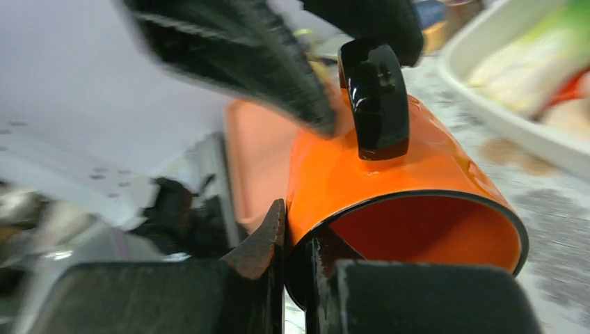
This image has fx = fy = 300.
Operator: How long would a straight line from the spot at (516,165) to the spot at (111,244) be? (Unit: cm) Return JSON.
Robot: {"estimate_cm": 74.5}
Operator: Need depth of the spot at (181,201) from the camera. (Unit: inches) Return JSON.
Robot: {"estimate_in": 16.6}
